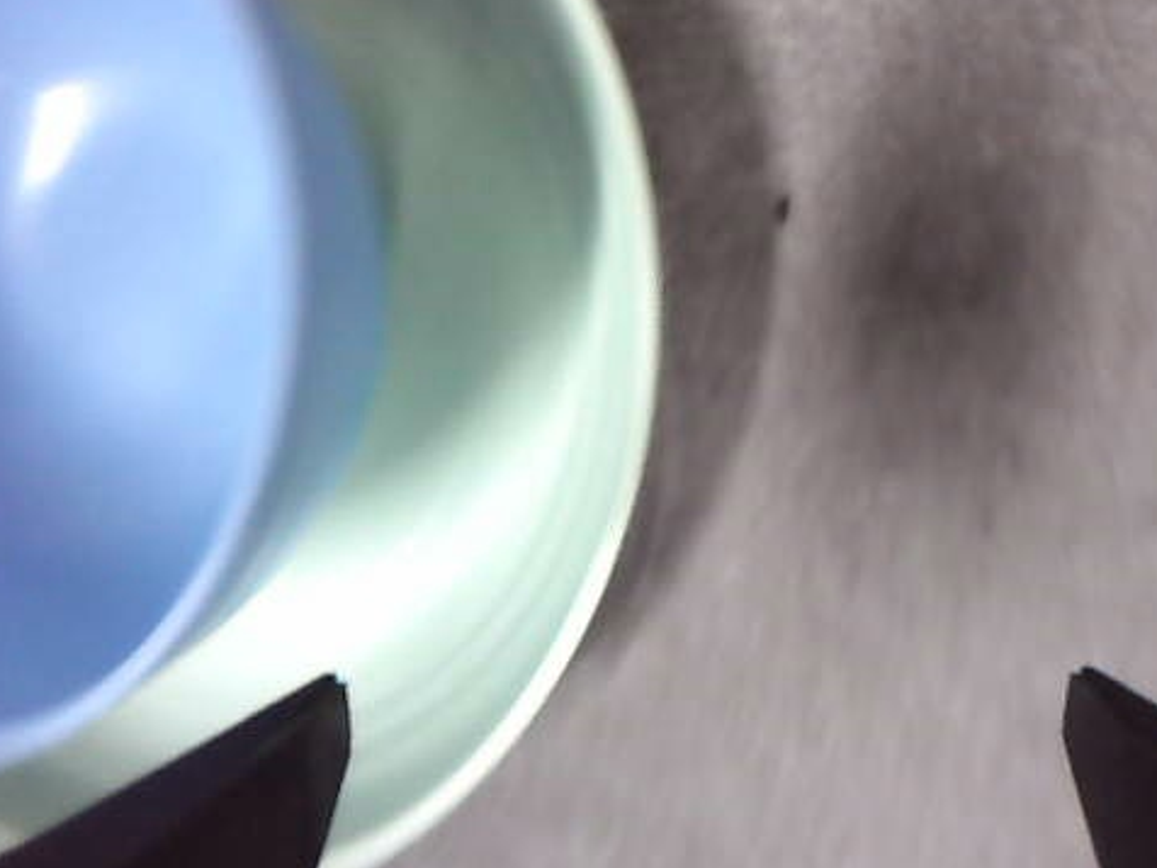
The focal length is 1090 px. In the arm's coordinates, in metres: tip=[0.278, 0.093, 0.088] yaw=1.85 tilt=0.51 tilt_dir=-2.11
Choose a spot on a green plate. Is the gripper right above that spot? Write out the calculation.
Green plate: at (446, 582)
Where the gripper would land: (839, 622)
Gap right in the picture ~ -0.069 m
Gap up in the picture ~ 0.003 m
Picture right, in the arm's axes = (cos(yaw), sin(yaw)) = (cos(1.85), sin(1.85)) = (-0.276, 0.961)
Picture up, in the arm's axes = (-sin(yaw), cos(yaw)) = (-0.961, -0.276)
Move = gap right * picture right + gap up * picture up = -0.069 * (-0.276, 0.961) + 0.003 * (-0.961, -0.276) = (0.016, -0.067) m
Goal = tip + move = (0.278, 0.093) + (0.016, -0.067) = (0.294, 0.026) m
Length of the move = sqrt(0.016**2 + (-0.067)**2) = 0.069 m
Lined up (within 0.02 m)? 0.069 >= 0.02, so no
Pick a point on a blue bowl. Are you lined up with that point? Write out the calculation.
Blue bowl: at (147, 275)
Where the gripper would land: (839, 622)
Gap right in the picture ~ -0.127 m
Gap up in the picture ~ 0.058 m
Picture right, in the arm's axes = (cos(yaw), sin(yaw)) = (cos(1.85), sin(1.85)) = (-0.276, 0.961)
Picture up, in the arm's axes = (-sin(yaw), cos(yaw)) = (-0.961, -0.276)
Move = gap right * picture right + gap up * picture up = -0.127 * (-0.276, 0.961) + 0.058 * (-0.961, -0.276) = (-0.021, -0.138) m
Goal = tip + move = (0.278, 0.093) + (-0.021, -0.138) = (0.257, -0.045) m
Length of the move = sqrt((-0.021)**2 + (-0.138)**2) = 0.140 m
Lined up (within 0.02 m)? 0.140 >= 0.02, so no
